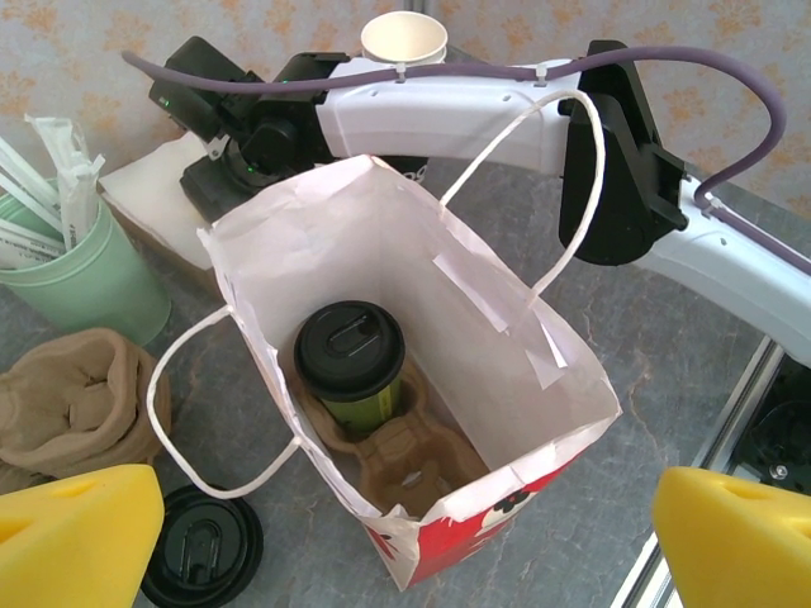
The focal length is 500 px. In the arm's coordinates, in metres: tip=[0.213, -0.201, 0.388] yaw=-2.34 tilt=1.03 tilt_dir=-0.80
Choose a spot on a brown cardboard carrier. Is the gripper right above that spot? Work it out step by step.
Brown cardboard carrier: at (418, 462)
Where the gripper would land: (391, 596)
Offset right in the image ≈ 0.023 m
Offset up in the image ≈ 0.104 m
Image right, in the arm's axes = (cos(yaw), sin(yaw)) = (cos(-2.34), sin(-2.34)) = (-0.696, -0.718)
Image up, in the arm's axes = (-sin(yaw), cos(yaw)) = (0.718, -0.696)
Move = offset right * image right + offset up * image up = 0.023 * (-0.696, -0.718) + 0.104 * (0.718, -0.696) = (0.059, -0.089) m
Goal = tip + move = (0.213, -0.201) + (0.059, -0.089) = (0.272, -0.290) m
Length of the move = sqrt(0.059^2 + (-0.089)^2) = 0.107 m
Lined up (within 0.02 m)? 0.107 >= 0.02, so no
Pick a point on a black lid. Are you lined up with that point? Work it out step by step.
Black lid: at (351, 354)
Where the gripper would land: (391, 596)
Offset right in the image ≈ -0.033 m
Offset up in the image ≈ 0.156 m
Image right, in the arm's axes = (cos(yaw), sin(yaw)) = (cos(-2.34), sin(-2.34)) = (-0.696, -0.718)
Image up, in the arm's axes = (-sin(yaw), cos(yaw)) = (0.718, -0.696)
Move = offset right * image right + offset up * image up = -0.033 * (-0.696, -0.718) + 0.156 * (0.718, -0.696) = (0.135, -0.085) m
Goal = tip + move = (0.213, -0.201) + (0.135, -0.085) = (0.348, -0.286) m
Length of the move = sqrt(0.135^2 + (-0.085)^2) = 0.160 m
Lined up (within 0.02 m)? 0.160 >= 0.02, so no
